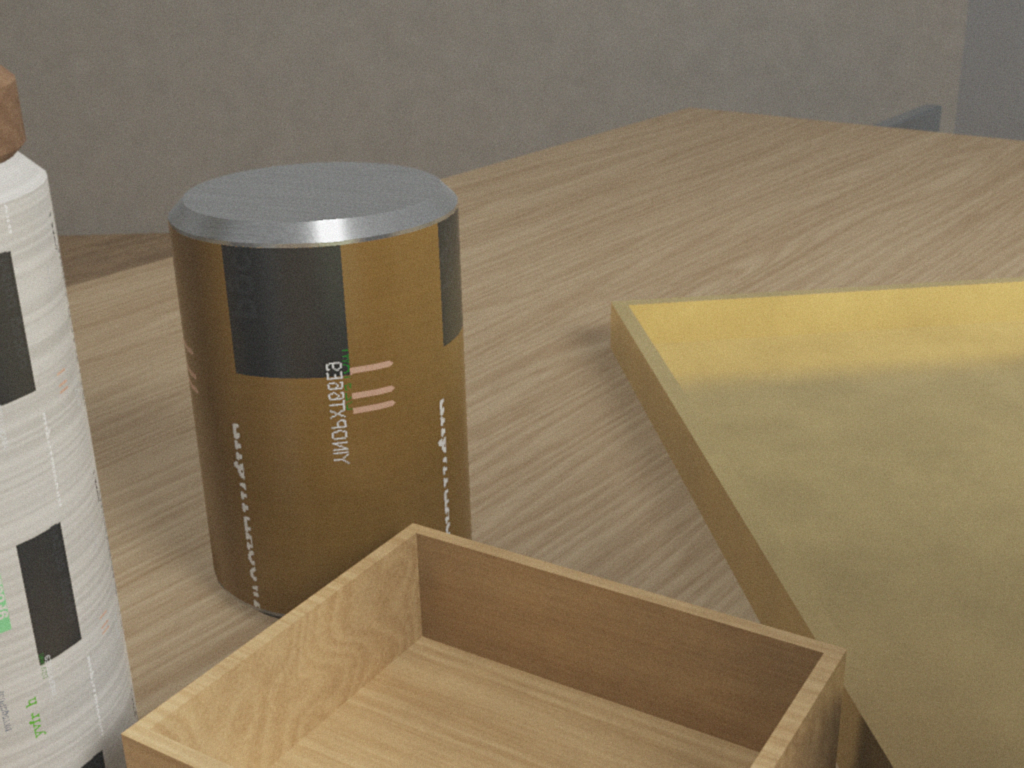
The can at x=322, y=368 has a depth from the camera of 29.6 centimeters.
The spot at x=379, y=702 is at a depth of 29.2 centimeters.
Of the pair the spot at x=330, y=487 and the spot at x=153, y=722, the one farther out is the spot at x=330, y=487.
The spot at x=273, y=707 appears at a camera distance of 26.8 centimeters.
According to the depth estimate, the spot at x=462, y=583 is 30.3 centimeters from the camera.
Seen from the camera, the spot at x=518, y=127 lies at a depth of 317.8 centimeters.
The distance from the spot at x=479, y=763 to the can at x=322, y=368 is 9.9 centimeters.
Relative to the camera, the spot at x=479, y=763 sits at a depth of 27.1 centimeters.
